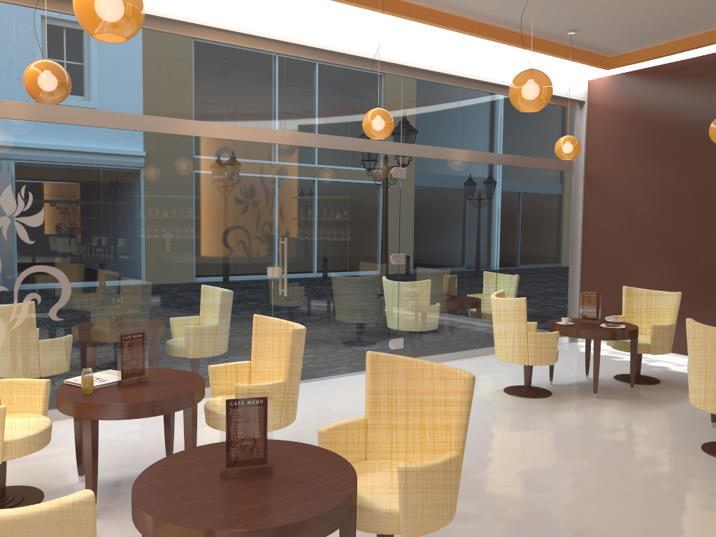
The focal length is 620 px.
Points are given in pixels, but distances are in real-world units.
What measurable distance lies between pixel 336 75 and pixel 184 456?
16.1ft

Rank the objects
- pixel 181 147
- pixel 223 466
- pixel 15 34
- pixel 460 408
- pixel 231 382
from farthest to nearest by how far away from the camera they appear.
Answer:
pixel 181 147
pixel 15 34
pixel 231 382
pixel 460 408
pixel 223 466

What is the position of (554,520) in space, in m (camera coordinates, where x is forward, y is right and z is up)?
(3.57, 1.13, -1.45)

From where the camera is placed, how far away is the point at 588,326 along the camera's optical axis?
6.39 meters

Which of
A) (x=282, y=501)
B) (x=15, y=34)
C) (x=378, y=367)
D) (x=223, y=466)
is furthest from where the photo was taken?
(x=15, y=34)

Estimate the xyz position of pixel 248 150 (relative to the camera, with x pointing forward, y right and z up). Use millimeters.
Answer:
(6103, -1077, 1160)

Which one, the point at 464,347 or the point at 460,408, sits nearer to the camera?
the point at 460,408

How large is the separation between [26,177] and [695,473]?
552 cm

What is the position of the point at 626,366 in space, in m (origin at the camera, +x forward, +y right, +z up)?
(7.63, 3.30, -1.20)

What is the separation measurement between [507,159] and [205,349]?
4.63 m

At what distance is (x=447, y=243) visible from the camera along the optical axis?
25.1 feet

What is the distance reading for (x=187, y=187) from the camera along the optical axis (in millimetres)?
5779

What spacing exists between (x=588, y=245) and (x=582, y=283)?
567 millimetres

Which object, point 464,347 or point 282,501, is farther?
point 464,347

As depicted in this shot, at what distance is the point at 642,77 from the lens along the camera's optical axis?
8201 millimetres

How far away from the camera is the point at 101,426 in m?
5.14

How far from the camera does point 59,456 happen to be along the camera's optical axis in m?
4.47

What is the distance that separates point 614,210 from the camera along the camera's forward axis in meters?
8.58

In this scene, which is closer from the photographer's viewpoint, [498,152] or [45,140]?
[45,140]

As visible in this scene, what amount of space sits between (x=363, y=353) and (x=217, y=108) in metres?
3.08

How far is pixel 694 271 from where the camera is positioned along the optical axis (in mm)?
7690

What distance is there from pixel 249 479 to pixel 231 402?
0.31 meters

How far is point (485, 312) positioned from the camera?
8122 mm
